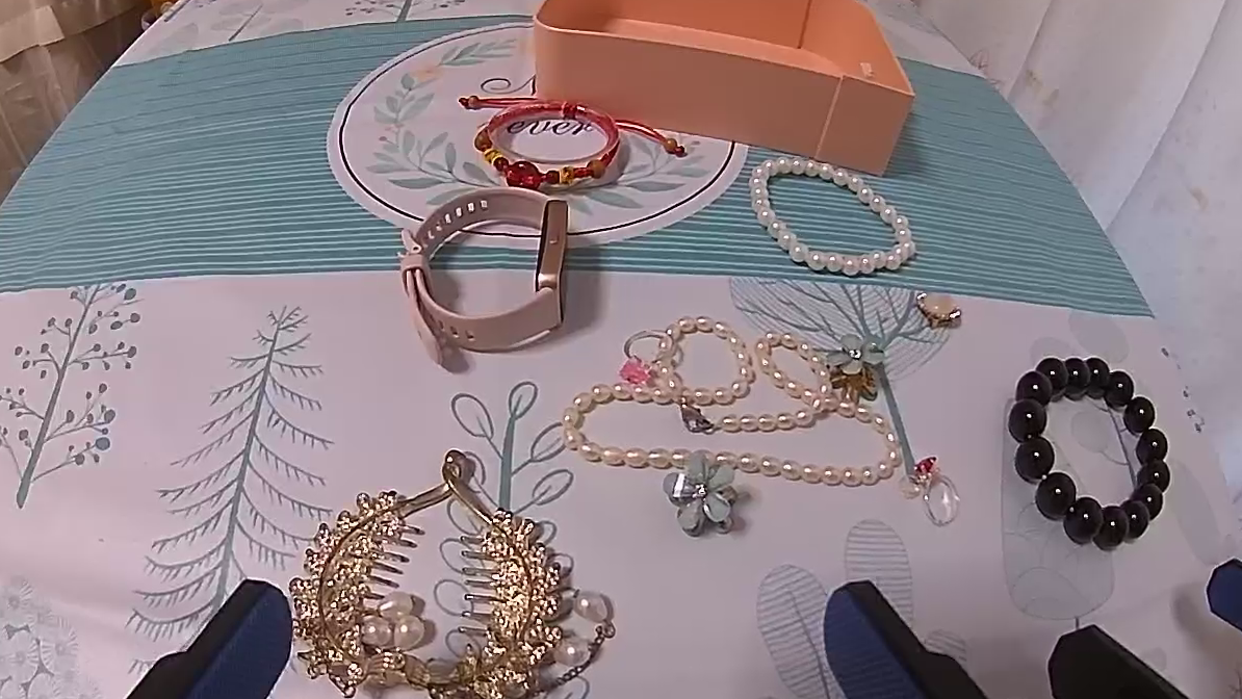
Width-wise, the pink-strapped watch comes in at 53 millimeters.
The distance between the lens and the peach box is 242 millimeters.
